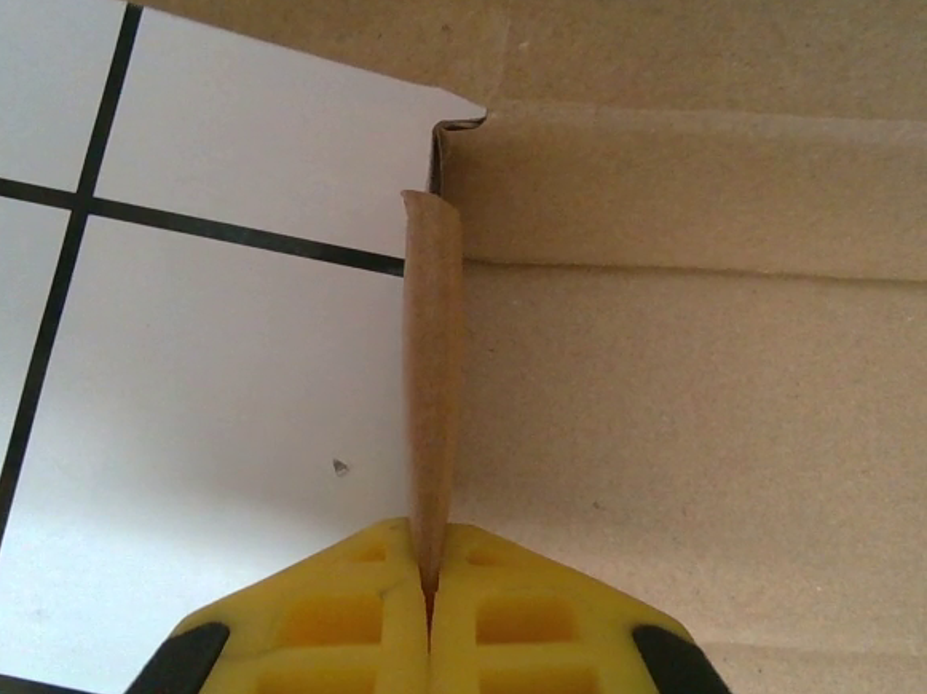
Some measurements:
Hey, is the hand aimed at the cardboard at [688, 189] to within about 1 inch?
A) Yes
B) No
B
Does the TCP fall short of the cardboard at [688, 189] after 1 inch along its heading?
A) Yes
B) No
A
